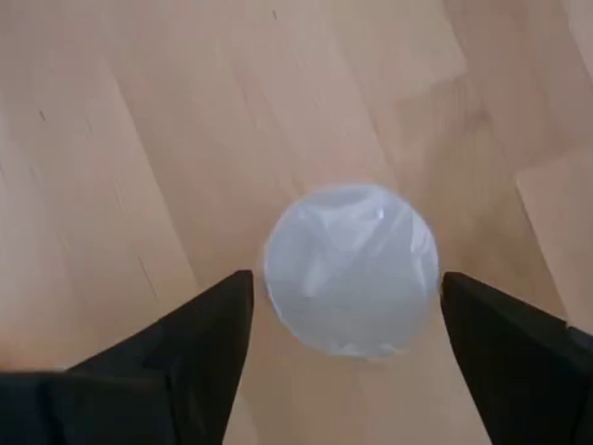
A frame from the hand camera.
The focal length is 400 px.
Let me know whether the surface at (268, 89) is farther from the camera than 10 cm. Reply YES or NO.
YES
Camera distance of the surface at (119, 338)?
Approximately 17.0 cm.
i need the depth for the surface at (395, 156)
Somewhere near 17.1 cm.
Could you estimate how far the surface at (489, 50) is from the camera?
Estimated at 17.1 cm.
